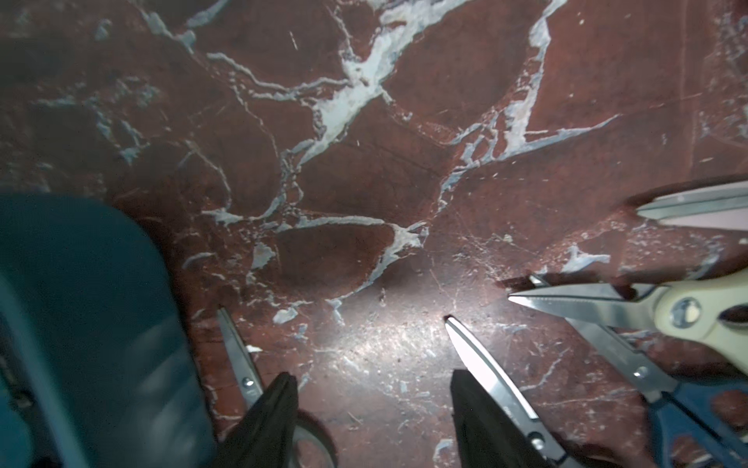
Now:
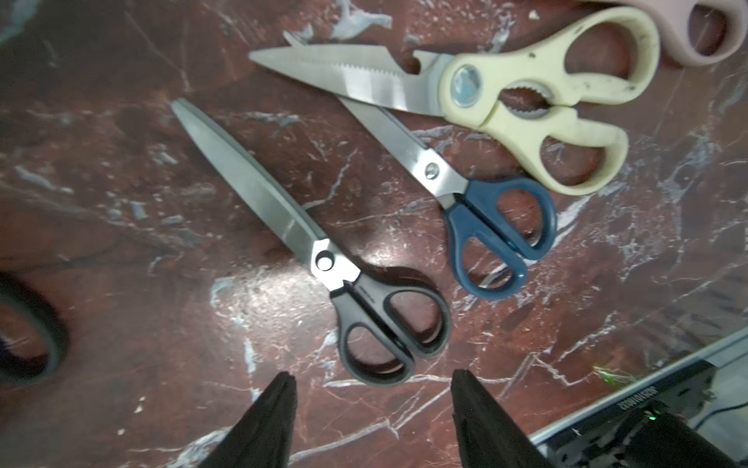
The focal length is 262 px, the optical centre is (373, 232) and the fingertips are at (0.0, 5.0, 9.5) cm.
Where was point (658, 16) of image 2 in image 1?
out of view
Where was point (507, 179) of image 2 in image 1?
[721, 382]
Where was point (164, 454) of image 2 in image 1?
out of view
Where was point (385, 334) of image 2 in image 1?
out of view
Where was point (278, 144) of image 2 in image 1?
[508, 345]
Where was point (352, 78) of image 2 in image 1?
[581, 308]
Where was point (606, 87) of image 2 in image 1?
out of view
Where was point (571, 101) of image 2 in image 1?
out of view
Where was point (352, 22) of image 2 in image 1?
[578, 261]
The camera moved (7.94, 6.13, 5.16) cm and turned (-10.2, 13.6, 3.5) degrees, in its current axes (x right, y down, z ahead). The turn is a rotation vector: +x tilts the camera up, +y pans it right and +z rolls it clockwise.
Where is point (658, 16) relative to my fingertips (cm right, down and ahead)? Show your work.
Same point in image 1: out of view, so can't triangulate
Depth by eye ≈ 13.1 cm
Right of the camera ≈ 14.3 cm
Down from the camera ≈ -10.1 cm
Offset = (right, down, depth) − fingertips = (14.3, -10.1, 13.1) − (0.0, 5.0, 9.5) = (14.3, -15.1, 3.6) cm
Between the fingers? no
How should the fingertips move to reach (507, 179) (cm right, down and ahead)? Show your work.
Same point in image 1: (721, 382)
Lens distortion: small, but non-square pixels can throw off triangulation
Depth by eye ≈ 13.8 cm
Right of the camera ≈ 7.1 cm
Down from the camera ≈ -2.6 cm
Offset = (right, down, depth) − fingertips = (7.1, -2.6, 13.8) − (0.0, 5.0, 9.5) = (7.1, -7.6, 4.3) cm
Between the fingers? no
